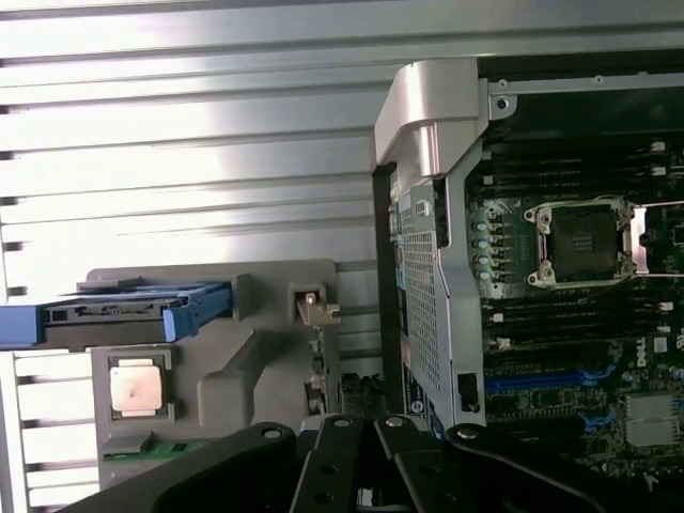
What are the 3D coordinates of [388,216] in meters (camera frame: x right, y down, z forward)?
(0.040, -0.038, 0.356)

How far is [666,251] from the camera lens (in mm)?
368

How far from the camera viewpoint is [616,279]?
0.36 metres

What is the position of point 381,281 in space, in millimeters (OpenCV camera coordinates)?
(34, 17, 363)

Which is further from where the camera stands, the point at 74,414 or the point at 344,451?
the point at 74,414

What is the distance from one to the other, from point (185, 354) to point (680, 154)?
0.47m

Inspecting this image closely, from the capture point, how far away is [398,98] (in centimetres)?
22.0

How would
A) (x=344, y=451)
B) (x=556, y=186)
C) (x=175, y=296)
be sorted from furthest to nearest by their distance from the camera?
1. (x=556, y=186)
2. (x=175, y=296)
3. (x=344, y=451)

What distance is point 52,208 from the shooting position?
1.219 ft

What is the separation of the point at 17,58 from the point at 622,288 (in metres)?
0.57

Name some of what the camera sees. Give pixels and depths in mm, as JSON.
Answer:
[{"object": "motherboard", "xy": [577, 320], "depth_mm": 365}]

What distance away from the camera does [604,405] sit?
37.1 cm

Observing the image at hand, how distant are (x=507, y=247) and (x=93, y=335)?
0.31 metres

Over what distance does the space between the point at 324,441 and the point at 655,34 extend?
46.5cm

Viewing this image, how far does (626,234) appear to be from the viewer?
35.8 centimetres

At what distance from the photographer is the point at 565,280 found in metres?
0.36

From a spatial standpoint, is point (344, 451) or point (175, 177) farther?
point (175, 177)

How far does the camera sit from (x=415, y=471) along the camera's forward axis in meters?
0.08
